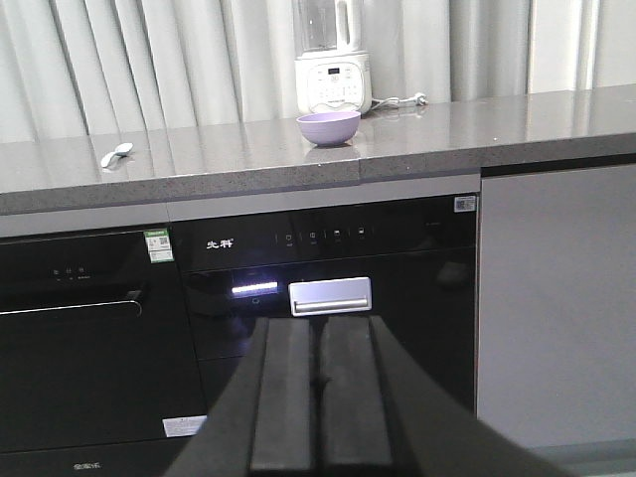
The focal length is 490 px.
Prompt: which one is more distant the surface at 202,106 or the surface at 585,302
(A) the surface at 585,302
(B) the surface at 202,106
Response: B

Prompt: which one is more distant the surface at 81,111 or the lavender bowl seen at 329,127
(A) the lavender bowl seen at 329,127
(B) the surface at 81,111
Response: B

Prompt: which one is more distant the pale spoon seen at 114,153 or the surface at 187,122
(A) the surface at 187,122
(B) the pale spoon seen at 114,153
Response: A

